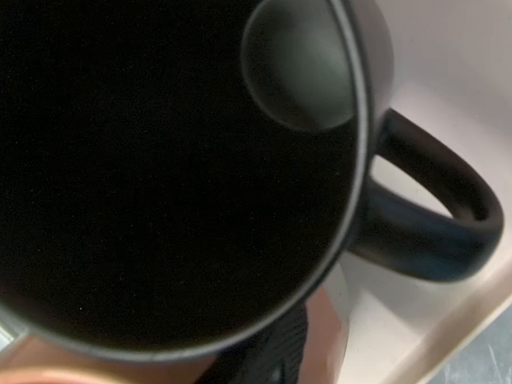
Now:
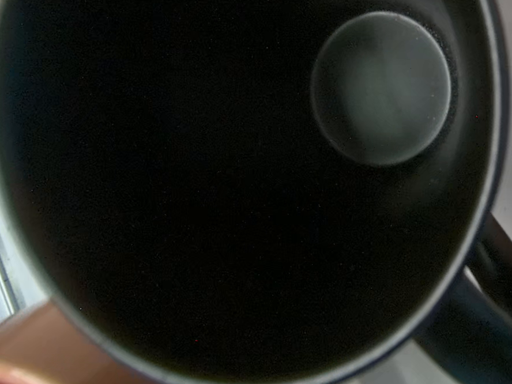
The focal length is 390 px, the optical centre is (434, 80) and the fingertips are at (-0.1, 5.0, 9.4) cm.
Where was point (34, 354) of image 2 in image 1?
[54, 358]
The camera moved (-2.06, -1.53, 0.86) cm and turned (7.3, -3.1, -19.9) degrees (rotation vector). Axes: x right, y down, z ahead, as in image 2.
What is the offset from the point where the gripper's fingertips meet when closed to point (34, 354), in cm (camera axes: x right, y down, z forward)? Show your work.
In image 1: (54, 358)
Lens distortion: small
Corrected for the turn = (54, 358) rotated by (-7.3, 3.1, 19.9) degrees = (-14, 267)
Disparity in y = 267 - 354 = -87 px
Pixels from centre = 267 - 80 = 187 px
Depth = (focal length × move down - pixels from centre × move ahead) / disparity = (390 × (-1.53) - 187 × 0.86) / (-87) = (-596.7 - 160.82) / (-87) = -757.52 / (-87) = 8.7 cm
Right of the camera ≈ -9.0 cm
Down from the camera ≈ 5.8 cm
From the fingertips = (right, down, depth) - fingertips = (-9.0, 5.8, 8.7) - (-0.1, 5.0, 9.4) = (-8.9, 0.8, -0.7) cm
If I closed now, would that point be between the fingertips? no
